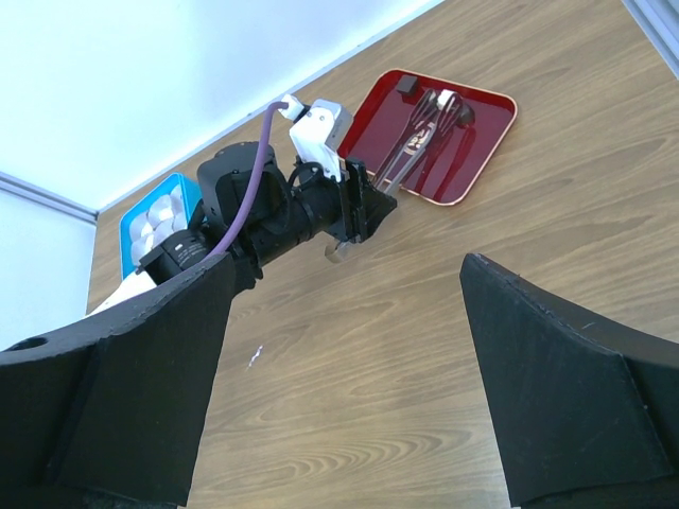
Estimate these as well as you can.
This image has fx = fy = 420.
Operator: Assess if pixel 300,397 is at a larger distance from the camera than pixel 268,50.
[A] No [B] Yes
Robot: A
Operator: Tell me how far into the scene pixel 306,484 sits, measured from the camera.
[A] 168 millimetres [B] 436 millimetres [C] 703 millimetres [D] 271 millimetres
Robot: B
Operator: What's the depth to pixel 608,58?
[A] 293 millimetres [B] 433 millimetres
Robot: B
